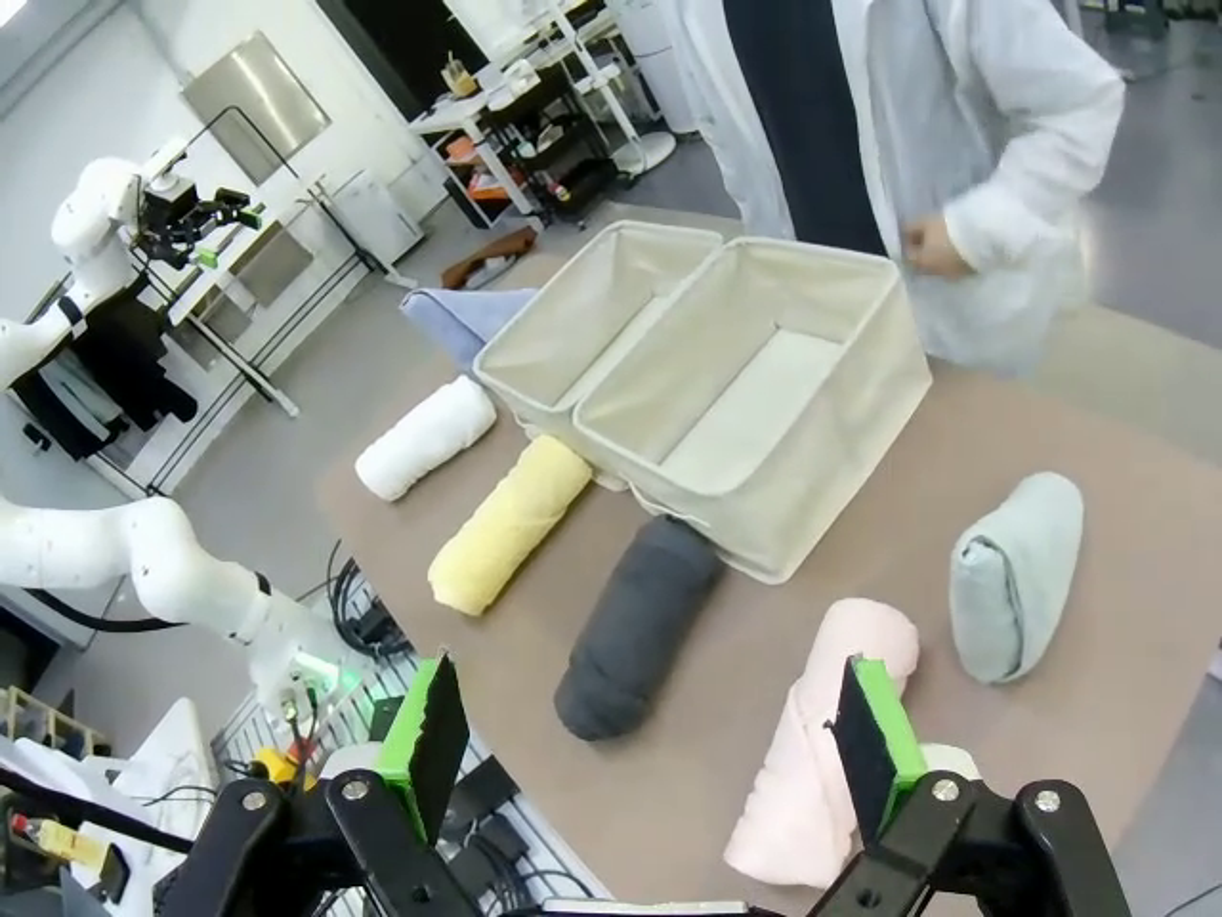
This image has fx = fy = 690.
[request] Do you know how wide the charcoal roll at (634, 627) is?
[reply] 8.5 cm
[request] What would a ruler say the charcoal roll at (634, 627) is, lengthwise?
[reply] 20.7 cm
